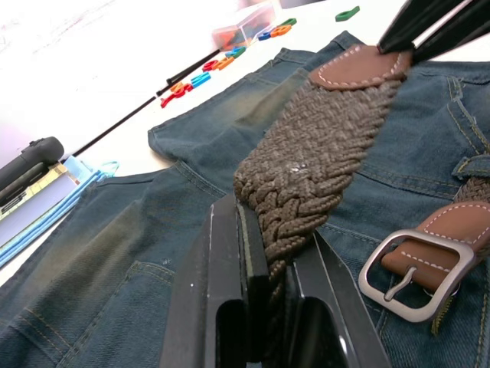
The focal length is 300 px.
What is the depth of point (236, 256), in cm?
6.1
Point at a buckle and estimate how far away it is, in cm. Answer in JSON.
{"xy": [414, 314], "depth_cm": 12.8}
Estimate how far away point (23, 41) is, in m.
0.493
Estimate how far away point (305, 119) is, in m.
0.087
